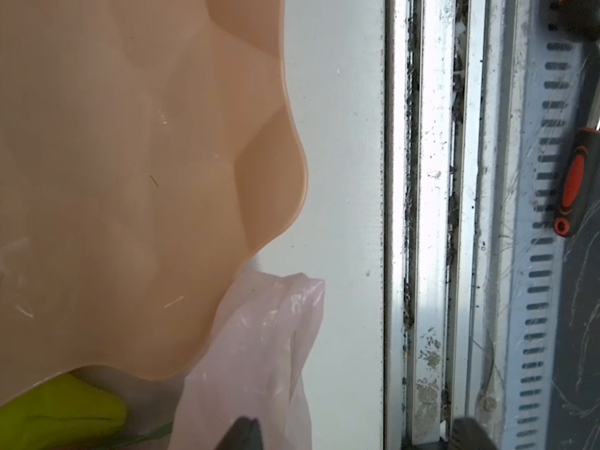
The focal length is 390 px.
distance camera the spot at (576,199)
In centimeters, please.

22.7 cm

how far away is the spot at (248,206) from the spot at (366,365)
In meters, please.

0.141 m

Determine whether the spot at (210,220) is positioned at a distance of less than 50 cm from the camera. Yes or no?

yes

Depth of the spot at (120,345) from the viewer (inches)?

8.7 in

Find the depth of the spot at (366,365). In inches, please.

10.8 in

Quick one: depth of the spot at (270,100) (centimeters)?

19.0 cm

